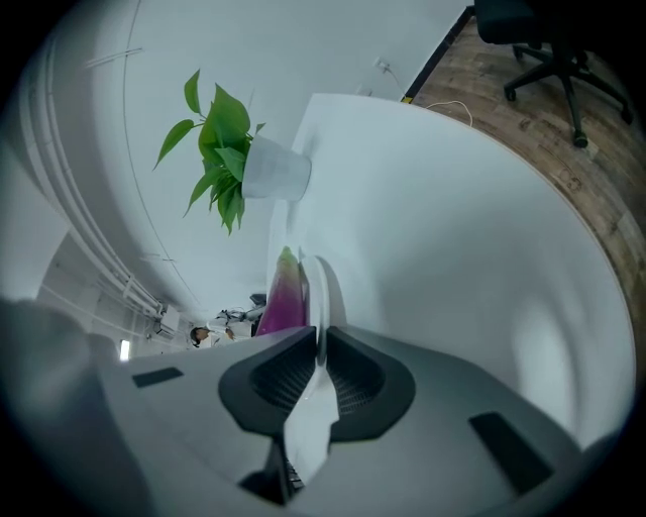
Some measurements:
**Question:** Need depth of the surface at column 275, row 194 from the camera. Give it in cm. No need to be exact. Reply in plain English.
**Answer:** The surface at column 275, row 194 lies at roughly 23 cm from the camera.

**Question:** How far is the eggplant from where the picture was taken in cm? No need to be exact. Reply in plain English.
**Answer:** The camera sees the eggplant at a depth of 15 cm.

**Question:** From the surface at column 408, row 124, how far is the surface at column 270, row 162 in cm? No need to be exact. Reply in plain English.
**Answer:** The real-world distance between the surface at column 408, row 124 and the surface at column 270, row 162 is approximately 18 cm.

